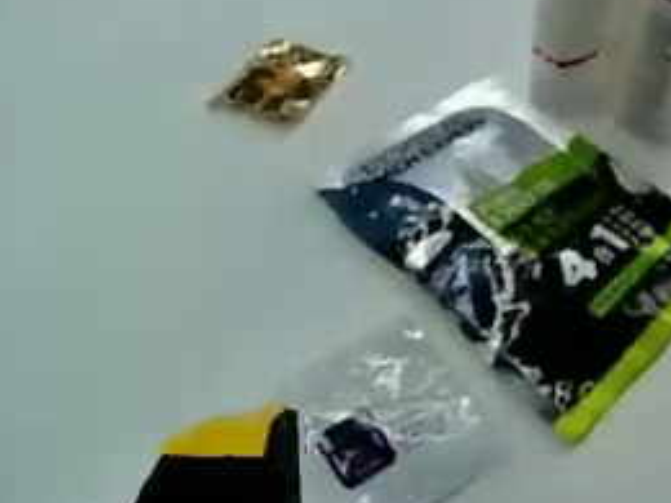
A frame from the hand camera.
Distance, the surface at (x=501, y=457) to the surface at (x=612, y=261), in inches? 3.5
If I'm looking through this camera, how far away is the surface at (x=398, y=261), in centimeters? 21.2
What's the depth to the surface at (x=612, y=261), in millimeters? 191
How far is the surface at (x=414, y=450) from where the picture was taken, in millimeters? 172
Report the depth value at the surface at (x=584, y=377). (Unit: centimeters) 17.1
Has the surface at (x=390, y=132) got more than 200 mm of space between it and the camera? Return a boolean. true
